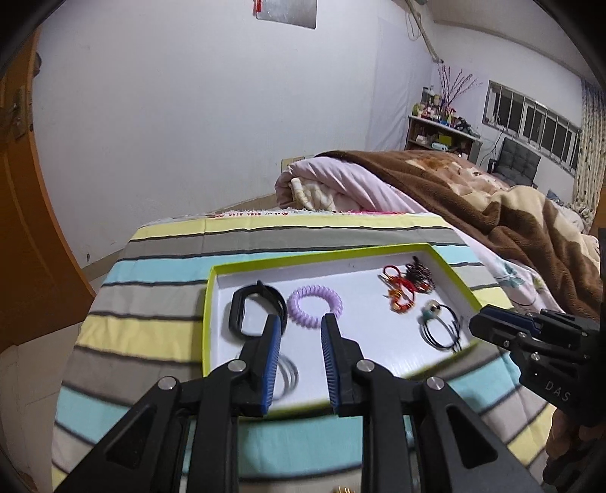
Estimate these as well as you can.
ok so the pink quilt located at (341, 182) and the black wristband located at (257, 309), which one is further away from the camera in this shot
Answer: The pink quilt.
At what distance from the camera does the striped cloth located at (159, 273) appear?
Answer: 25.8 cm.
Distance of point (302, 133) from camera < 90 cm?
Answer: Nope.
